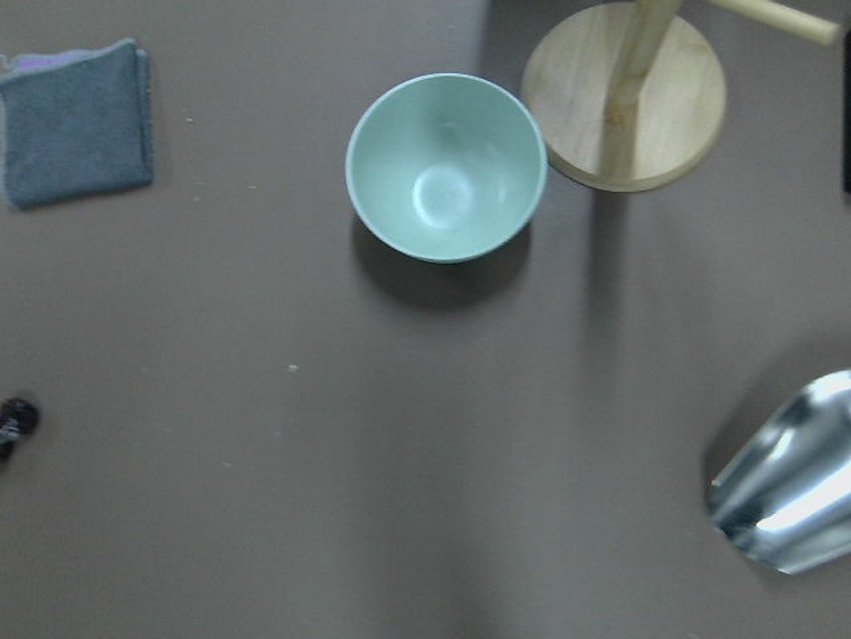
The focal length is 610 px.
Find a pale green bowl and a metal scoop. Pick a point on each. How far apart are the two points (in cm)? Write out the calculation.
Pale green bowl: at (447, 152), depth ≈ 46.0 cm
Metal scoop: at (778, 499), depth ≈ 39.7 cm
Gap in the image plane ≈ 32.1 cm
Depth gap = 46.0 − 39.7 = 6.3 cm
Distance = √(gap in the image plane² + depth gap²) = √(32.1² + 6.3²) = 32.7 cm
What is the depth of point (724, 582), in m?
0.402
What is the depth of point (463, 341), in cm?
44.7
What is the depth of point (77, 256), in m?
0.487
